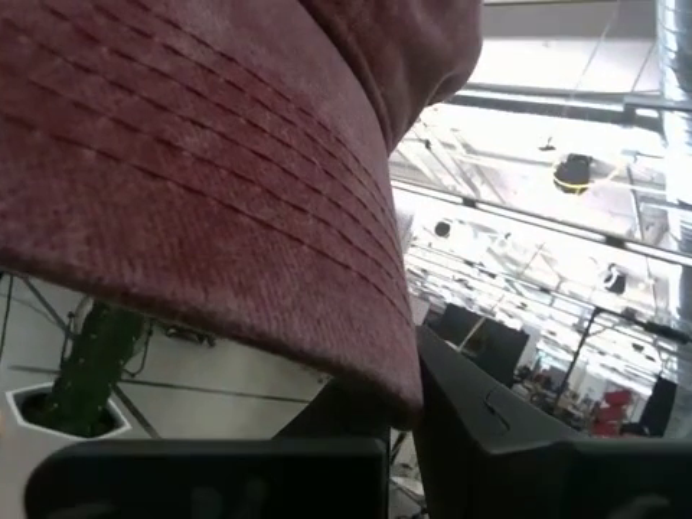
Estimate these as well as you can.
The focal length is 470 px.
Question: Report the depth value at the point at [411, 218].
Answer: 469.1 centimetres

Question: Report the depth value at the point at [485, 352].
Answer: 348.7 centimetres

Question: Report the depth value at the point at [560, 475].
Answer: 4.0 centimetres

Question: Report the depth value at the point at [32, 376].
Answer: 262.3 centimetres

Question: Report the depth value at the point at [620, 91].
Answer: 270.5 centimetres

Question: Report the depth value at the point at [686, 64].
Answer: 201.9 centimetres

